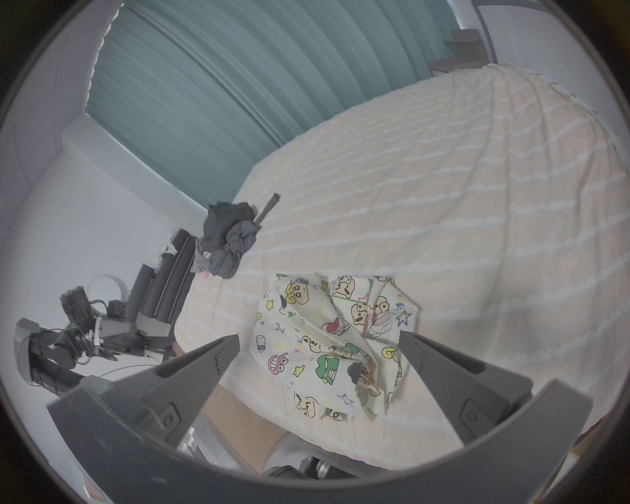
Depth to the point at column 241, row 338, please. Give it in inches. Approx. 16.1 in.
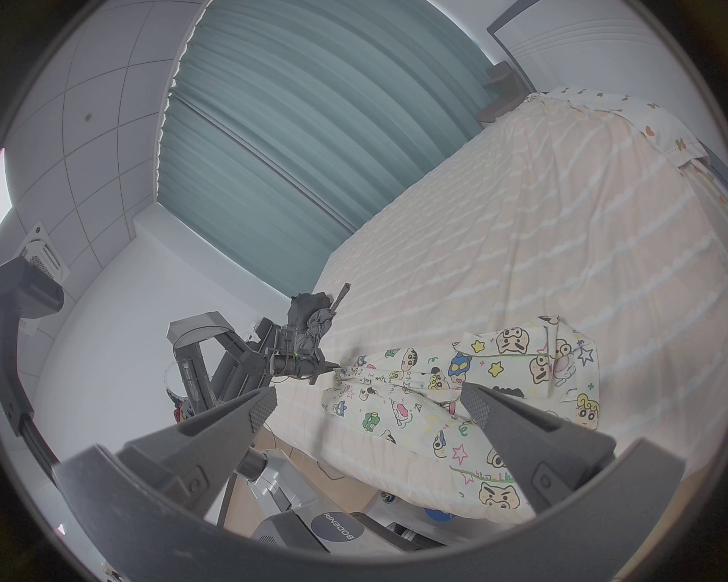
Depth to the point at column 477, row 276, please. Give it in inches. Approx. 15.7 in.
